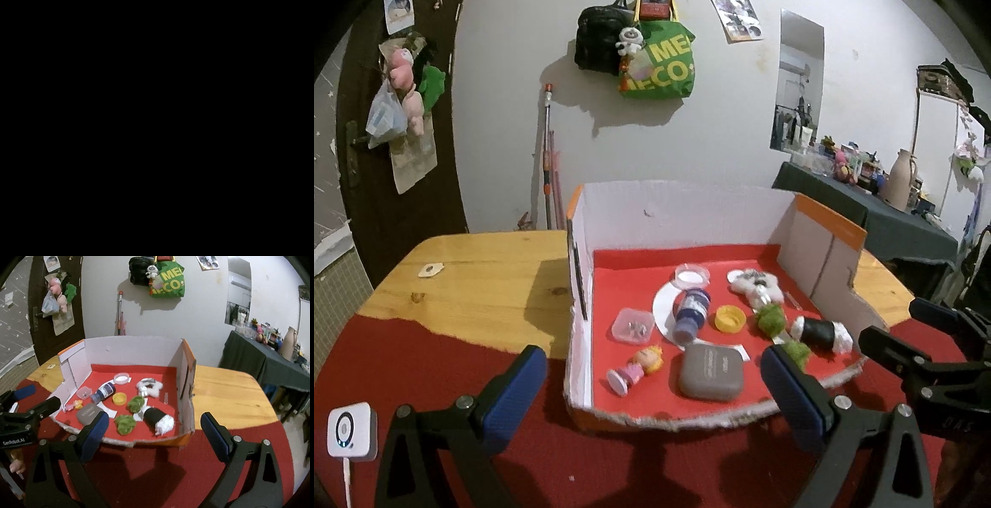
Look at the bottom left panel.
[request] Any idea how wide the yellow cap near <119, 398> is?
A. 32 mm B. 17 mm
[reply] A. 32 mm
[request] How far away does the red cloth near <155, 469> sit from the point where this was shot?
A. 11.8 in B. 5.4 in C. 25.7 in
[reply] B. 5.4 in
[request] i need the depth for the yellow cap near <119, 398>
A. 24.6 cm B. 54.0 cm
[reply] A. 24.6 cm
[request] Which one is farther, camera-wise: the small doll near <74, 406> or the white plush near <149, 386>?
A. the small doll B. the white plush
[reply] B. the white plush
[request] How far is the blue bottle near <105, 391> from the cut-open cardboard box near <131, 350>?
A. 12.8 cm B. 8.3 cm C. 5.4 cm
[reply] A. 12.8 cm
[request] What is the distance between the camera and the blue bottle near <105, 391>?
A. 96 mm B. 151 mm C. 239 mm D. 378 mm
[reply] C. 239 mm
